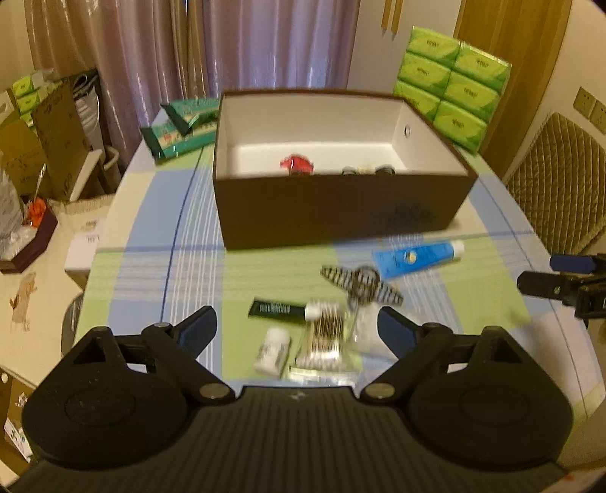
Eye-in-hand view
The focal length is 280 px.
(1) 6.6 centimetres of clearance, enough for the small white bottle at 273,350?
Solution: Yes
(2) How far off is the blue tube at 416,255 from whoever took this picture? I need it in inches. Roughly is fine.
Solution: Around 14 inches.
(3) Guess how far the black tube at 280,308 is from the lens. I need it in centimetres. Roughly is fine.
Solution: Somewhere near 30 centimetres.
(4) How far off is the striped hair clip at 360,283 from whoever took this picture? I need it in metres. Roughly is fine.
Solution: I'd estimate 0.30 metres.
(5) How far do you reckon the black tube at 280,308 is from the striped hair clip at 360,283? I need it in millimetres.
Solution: About 92 millimetres, straight-line.
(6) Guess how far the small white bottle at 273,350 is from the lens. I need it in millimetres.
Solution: The small white bottle at 273,350 sits about 258 millimetres away.
